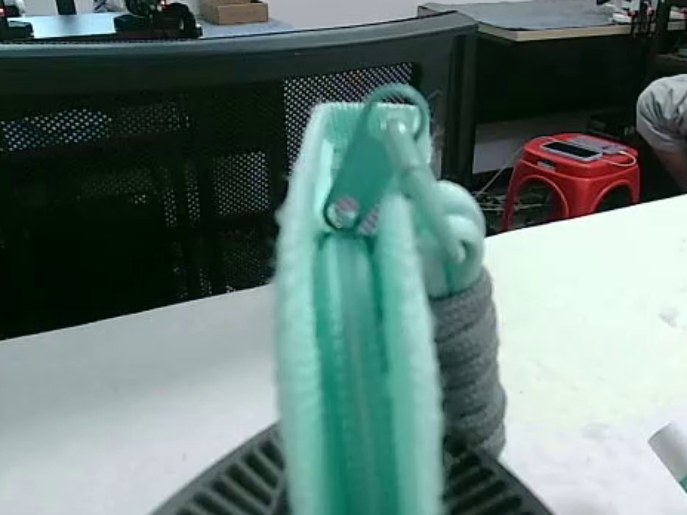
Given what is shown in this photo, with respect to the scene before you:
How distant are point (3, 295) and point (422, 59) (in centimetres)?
39.8

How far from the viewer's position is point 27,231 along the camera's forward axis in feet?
1.750

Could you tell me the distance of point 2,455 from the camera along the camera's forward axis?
1.212ft

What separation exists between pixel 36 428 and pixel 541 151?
1.733 metres

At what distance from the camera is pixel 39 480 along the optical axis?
13.79 inches

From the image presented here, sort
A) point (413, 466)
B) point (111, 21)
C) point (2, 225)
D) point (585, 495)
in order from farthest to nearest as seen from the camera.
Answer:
point (111, 21)
point (2, 225)
point (585, 495)
point (413, 466)

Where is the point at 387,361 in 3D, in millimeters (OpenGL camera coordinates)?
(6, -15, -97)

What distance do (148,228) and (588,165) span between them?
4.879 feet

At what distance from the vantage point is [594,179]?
1.759 m

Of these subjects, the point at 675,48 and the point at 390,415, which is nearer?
the point at 390,415

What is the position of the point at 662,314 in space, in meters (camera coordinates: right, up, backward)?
(0.244, -0.043, -0.502)

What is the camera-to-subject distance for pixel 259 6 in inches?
82.35

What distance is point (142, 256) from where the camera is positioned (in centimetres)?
57.3

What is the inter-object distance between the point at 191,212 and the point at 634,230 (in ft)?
1.349

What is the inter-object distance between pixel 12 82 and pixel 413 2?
222.4 centimetres

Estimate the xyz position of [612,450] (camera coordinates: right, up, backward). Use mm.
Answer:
(155, -111, -376)

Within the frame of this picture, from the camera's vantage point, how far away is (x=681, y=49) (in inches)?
79.52

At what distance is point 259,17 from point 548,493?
6.553 feet

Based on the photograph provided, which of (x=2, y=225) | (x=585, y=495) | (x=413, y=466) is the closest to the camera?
(x=413, y=466)

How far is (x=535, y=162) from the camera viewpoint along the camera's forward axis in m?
1.902

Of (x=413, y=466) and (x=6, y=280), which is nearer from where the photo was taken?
(x=413, y=466)

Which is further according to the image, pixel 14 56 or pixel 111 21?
pixel 111 21

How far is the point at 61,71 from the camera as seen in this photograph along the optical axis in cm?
42.7
